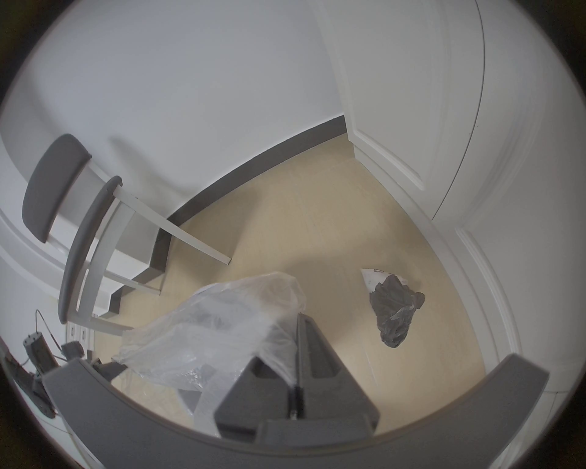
Estimate the true distance between pixel (372,175) and pixel (278,153). In cm, please. Answer in JSON. -> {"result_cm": 42.6}
How far away does pixel (413,333) sit from the point where this was shot in cm? Answer in JSON. -> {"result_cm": 26.0}
Distance of pixel (390,170) relative to pixel (164,155) in cm? Answer in JSON. -> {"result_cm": 84.0}
ok so pixel (390,170) and pixel (358,202), which one is further away from the camera in this shot
Answer in JSON. -> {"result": "pixel (358,202)"}
Please estimate how far pixel (413,333) lies from pixel (254,167). In cm, please. Answer in JSON. -> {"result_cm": 83.3}
Please tell me the depth of pixel (254,167) as seen from the camera. In cm, please. Answer in JSON. -> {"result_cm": 70.4}
Tell me how far into the scene pixel (278,153) sits, measured from the camera. In cm, please. Answer in JSON. -> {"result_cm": 67.8}
